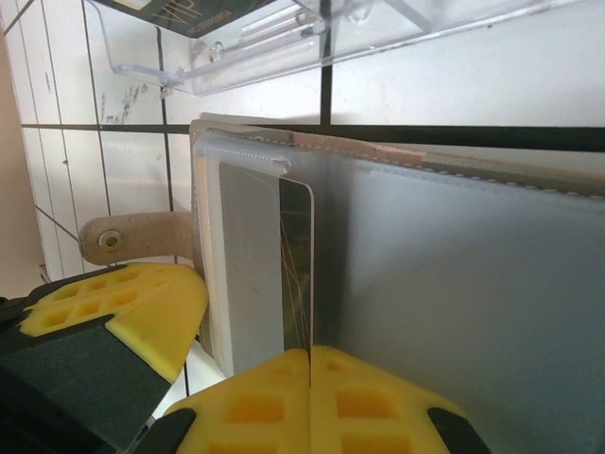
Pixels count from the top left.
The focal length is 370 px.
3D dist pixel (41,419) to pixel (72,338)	36 millimetres
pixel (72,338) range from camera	120 millimetres
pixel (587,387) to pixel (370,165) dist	56 millimetres
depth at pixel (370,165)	83 millimetres
